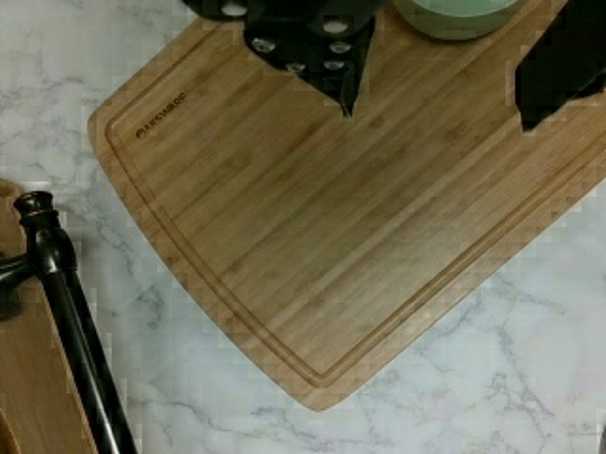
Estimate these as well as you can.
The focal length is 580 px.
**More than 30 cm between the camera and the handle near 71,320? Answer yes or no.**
yes

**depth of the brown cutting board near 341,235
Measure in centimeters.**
43.4 cm

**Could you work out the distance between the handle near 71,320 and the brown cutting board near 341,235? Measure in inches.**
7.5 in

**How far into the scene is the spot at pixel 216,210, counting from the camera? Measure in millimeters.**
451 mm

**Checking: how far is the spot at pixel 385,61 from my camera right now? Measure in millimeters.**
445 mm

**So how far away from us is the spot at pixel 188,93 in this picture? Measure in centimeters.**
46.7 cm

